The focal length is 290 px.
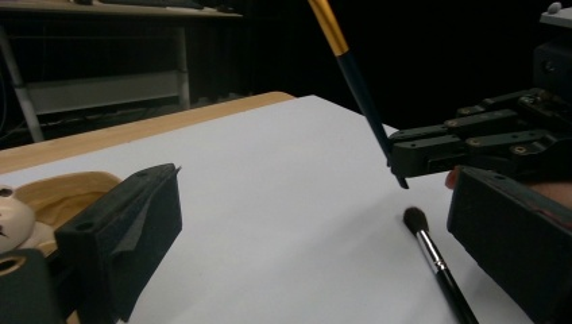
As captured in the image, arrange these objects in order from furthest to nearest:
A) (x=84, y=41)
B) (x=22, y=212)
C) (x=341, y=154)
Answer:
(x=84, y=41), (x=341, y=154), (x=22, y=212)

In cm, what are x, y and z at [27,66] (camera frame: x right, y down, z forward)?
(-112.2, -41.4, 126.0)

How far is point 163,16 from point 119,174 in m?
0.972

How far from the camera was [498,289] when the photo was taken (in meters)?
0.256

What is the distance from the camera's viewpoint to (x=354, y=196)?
347mm

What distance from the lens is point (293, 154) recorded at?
41.5 centimetres

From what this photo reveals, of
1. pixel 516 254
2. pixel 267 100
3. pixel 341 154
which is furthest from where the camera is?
pixel 267 100

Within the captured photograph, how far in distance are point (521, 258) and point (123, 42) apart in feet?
5.870

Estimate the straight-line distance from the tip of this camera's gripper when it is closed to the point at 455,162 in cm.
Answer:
11.5

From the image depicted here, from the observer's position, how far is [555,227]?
0.063m

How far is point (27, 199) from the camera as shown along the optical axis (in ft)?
0.614

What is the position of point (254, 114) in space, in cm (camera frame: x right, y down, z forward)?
(-5.8, -8.6, 52.4)

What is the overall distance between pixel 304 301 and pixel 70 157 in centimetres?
34.6

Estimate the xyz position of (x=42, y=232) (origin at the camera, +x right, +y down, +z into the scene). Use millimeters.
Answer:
(-129, 37, 153)

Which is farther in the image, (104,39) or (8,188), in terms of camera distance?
(104,39)

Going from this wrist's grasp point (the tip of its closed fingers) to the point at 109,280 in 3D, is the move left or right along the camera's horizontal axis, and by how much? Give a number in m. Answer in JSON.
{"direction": "left", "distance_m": 0.046}

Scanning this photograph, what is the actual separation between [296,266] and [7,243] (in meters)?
0.187

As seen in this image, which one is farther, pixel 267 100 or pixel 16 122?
pixel 16 122

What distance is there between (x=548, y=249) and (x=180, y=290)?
222 millimetres

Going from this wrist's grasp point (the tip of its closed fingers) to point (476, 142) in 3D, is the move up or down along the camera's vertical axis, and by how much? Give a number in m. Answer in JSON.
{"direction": "up", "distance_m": 0.020}

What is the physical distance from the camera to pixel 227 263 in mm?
246

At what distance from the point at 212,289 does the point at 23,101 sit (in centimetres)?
155.2

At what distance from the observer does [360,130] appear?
0.521 metres

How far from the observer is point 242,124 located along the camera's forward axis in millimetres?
478

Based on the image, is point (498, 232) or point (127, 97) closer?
point (498, 232)

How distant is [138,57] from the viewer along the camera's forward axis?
1.565m

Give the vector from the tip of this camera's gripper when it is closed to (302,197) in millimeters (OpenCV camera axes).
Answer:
(9, 33, 220)
